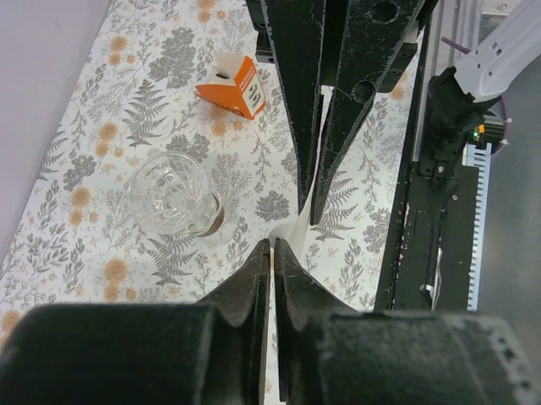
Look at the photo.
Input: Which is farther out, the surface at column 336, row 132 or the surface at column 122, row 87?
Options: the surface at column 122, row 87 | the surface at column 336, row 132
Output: the surface at column 122, row 87
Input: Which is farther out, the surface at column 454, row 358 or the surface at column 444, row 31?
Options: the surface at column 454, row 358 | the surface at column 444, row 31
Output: the surface at column 444, row 31
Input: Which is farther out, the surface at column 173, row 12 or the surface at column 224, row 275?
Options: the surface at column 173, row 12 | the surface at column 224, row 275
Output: the surface at column 173, row 12
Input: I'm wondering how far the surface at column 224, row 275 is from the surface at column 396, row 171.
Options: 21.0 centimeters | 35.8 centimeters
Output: 35.8 centimeters
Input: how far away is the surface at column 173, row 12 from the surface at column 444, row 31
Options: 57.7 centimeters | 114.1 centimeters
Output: 57.7 centimeters
